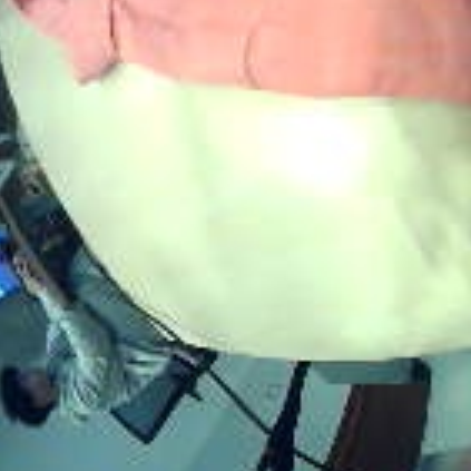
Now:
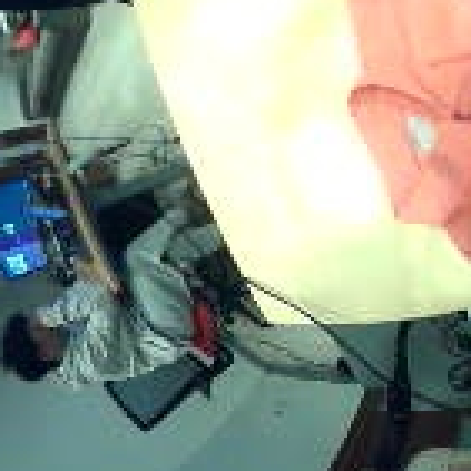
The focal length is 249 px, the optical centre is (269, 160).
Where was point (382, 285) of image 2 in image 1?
[249, 319]
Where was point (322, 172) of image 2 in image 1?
[110, 153]
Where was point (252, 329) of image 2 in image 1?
hidden
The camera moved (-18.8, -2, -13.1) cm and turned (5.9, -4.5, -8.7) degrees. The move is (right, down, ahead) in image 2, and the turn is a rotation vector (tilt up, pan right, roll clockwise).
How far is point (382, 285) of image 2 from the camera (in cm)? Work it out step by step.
Same point in image 1: (249, 319)
Lens distortion: too large to triangulate
Estimated depth ≈ 31.8 cm
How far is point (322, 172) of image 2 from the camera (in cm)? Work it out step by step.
Same point in image 1: (110, 153)
Lens distortion: too large to triangulate
Estimated depth ≈ 33.0 cm
